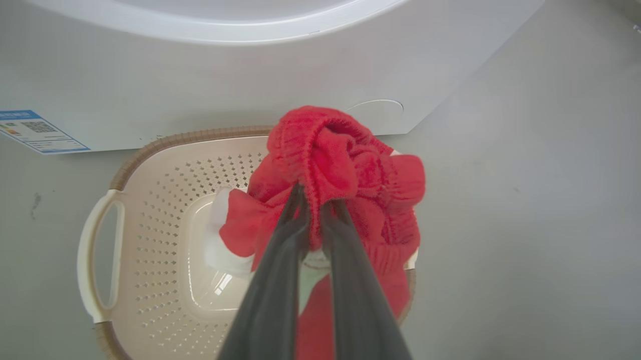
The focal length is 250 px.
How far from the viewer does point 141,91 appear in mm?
266

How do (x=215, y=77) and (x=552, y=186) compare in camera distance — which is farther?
(x=552, y=186)

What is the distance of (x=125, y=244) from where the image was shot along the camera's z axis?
0.248 m

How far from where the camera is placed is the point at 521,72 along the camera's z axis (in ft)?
2.190

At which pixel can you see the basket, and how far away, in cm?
(150, 200), 29.6 cm

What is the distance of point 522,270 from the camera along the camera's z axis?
17.69 inches

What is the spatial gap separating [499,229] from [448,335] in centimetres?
22.6

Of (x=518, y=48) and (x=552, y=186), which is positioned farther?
(x=518, y=48)

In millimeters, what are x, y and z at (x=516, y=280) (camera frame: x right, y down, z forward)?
(366, 197, 441)

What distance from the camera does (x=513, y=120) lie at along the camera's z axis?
1.930 ft

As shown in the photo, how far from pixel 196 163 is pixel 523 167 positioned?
0.658 meters

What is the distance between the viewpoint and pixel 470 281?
16.81 inches

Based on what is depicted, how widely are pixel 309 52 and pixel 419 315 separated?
421mm

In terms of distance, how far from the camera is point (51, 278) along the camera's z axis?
13.05 inches

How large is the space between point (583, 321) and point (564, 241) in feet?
0.495

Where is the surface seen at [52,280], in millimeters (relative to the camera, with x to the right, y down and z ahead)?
(-379, 153, 331)

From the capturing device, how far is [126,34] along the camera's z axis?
7.89 inches

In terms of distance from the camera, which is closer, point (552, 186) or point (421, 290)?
point (421, 290)
